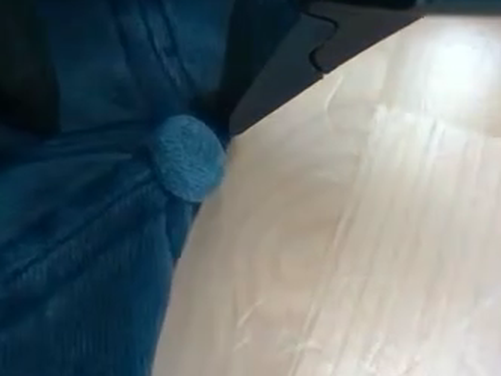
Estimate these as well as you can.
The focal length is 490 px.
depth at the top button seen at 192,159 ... 0.10 m
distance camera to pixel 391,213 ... 0.10 m
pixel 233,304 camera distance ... 0.09 m
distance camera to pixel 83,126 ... 0.10 m
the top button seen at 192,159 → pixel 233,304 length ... 0.03 m
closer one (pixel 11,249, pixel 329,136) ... Pixel 11,249
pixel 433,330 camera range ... 0.09 m
